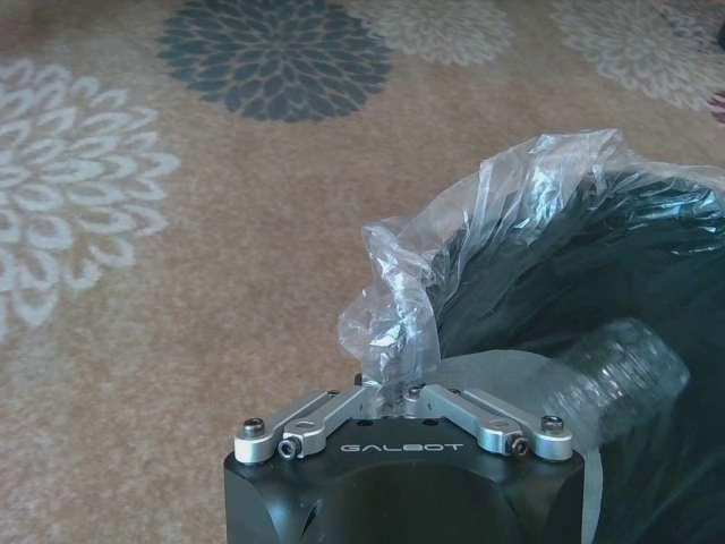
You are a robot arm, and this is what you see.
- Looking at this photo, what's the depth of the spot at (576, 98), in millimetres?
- about 808 millimetres
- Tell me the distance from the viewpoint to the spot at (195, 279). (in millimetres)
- about 492 millimetres
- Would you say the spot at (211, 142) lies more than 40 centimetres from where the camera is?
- yes
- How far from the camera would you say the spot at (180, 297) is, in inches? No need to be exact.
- about 19 inches
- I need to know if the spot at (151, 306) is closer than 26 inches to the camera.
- yes
